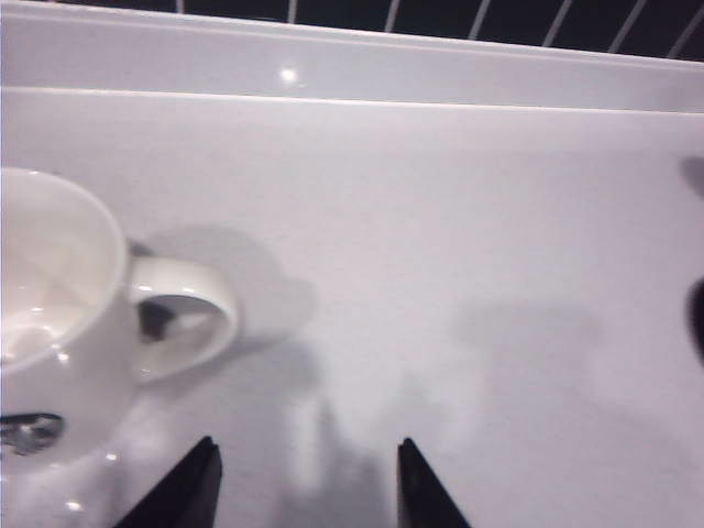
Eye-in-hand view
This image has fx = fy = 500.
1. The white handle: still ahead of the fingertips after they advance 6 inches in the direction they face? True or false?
false
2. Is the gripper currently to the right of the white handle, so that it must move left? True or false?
true
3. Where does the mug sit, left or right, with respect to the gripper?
left
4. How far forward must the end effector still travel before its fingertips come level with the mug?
2.0 inches
